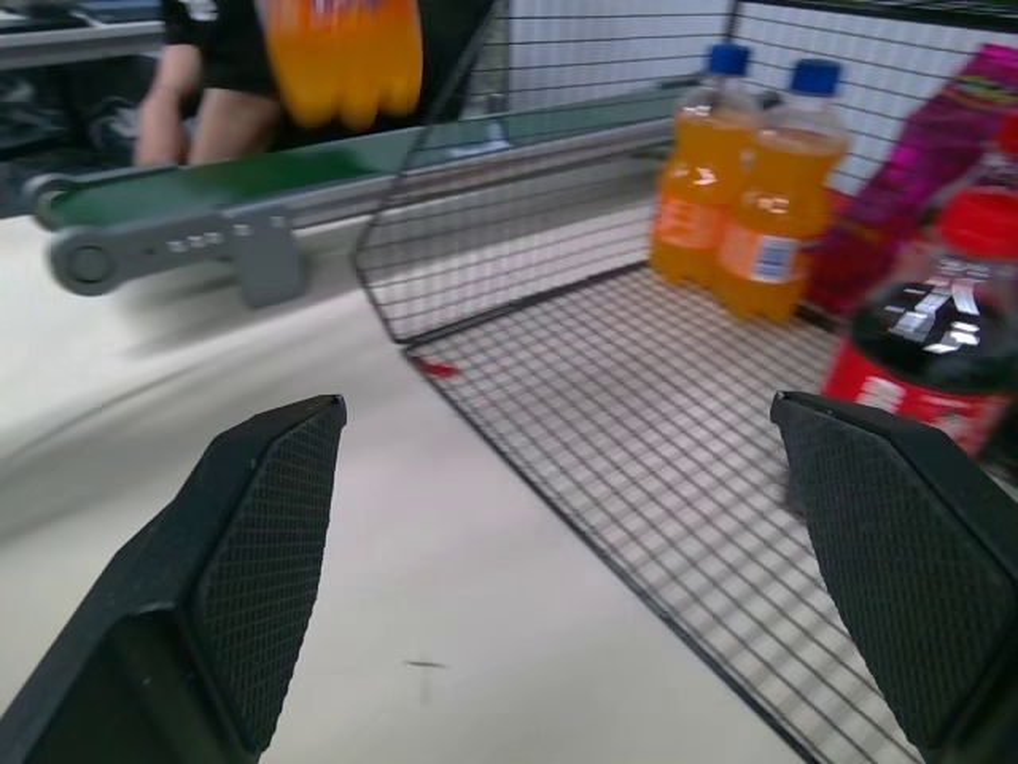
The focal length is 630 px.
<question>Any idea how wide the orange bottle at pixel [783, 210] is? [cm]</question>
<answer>5.1 cm.</answer>
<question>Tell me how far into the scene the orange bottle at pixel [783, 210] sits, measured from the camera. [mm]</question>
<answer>380 mm.</answer>
